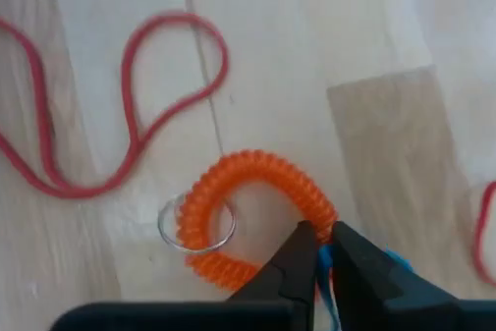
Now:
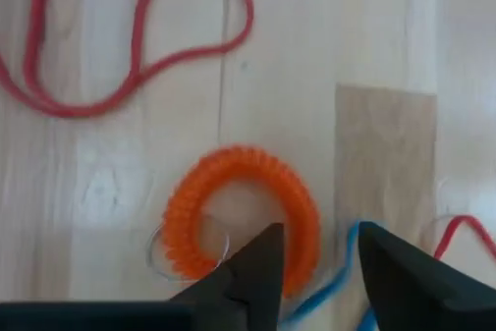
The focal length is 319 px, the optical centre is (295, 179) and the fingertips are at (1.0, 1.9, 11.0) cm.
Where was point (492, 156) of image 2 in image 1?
out of view
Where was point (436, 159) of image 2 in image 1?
[452, 130]
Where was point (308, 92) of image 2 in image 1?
[300, 105]
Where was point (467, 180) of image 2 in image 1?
[493, 142]
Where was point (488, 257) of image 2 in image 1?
out of view
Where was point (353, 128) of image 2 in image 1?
[354, 125]
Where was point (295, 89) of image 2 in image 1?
[286, 106]
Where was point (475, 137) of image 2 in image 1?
[489, 95]
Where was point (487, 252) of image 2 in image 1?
out of view
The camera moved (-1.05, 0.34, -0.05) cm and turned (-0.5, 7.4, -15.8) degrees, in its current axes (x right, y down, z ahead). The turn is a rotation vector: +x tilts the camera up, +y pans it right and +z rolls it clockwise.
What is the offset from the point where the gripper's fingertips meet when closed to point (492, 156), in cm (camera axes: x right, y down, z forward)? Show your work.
In image 1: out of view, so can't triangulate
Depth ≈ 14.1 cm
Right of the camera = (x - centre x) · depth / focal length = (492 - 295) · 14.1 / 319 = 8.7 cm
Down from the camera = (y - centre y) · depth / focal length = (156 - 179) · 14.1 / 319 = -1.0 cm
From the fingertips = (right, down, depth) - fingertips = (8.7, -1.0, 14.1) - (1.0, 1.9, 11.0) = (7.7, -2.9, 3.1) cm
Would the fingertips close on that exact spot? no
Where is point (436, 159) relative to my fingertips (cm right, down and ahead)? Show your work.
In image 1: (452, 130)
Lens distortion: small
Without the rotation = (452, 130) rotated by (0.5, -7.4, 15.8) degrees = (411, 167)
Shift in x = 411 - 436 = -25 px
Pixels from centre = 411 - 295 = 116 px
Depth = (focal length · move right - pixels from centre · move ahead) / shift = (319 · (-1.05) - 116 · (-0.05)) / (-25) = (-334.95 - (-5.8)) / (-25) = -329.15 / (-25) = 13.2 cm
Right of the camera = (x - centre x) · depth / focal length = (436 - 295) · 13.2 / 319 = 5.8 cm
Down from the camera = (y - centre y) · depth / focal length = (159 - 179) · 13.2 / 319 = -0.8 cm
From the fingertips = (right, down, depth) - fingertips = (5.8, -0.8, 13.2) - (1.0, 1.9, 11.0) = (4.8, -2.7, 2.2) cm
Would the fingertips close on that exact spot? no
